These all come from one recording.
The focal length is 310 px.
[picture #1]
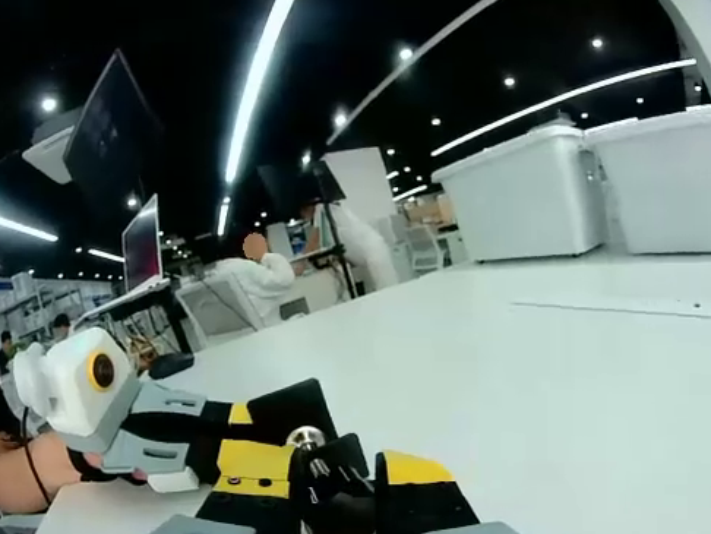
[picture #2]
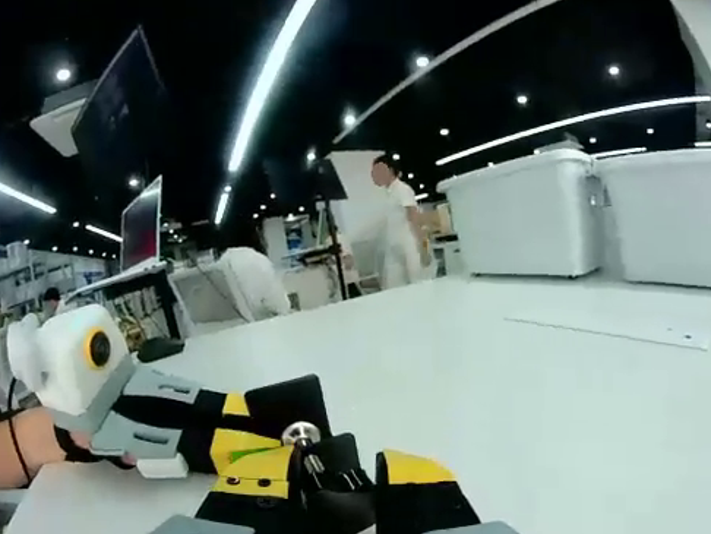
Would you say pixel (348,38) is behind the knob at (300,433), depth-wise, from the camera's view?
yes
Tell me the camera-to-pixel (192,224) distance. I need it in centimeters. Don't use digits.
four hundred seventy-eight centimetres
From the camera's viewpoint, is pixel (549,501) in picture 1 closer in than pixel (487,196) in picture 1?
yes
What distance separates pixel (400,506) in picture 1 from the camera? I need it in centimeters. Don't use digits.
six centimetres
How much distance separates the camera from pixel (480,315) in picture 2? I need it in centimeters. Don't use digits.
forty-five centimetres
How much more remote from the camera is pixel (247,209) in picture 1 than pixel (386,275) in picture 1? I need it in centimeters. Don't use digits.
two hundred eighty-six centimetres
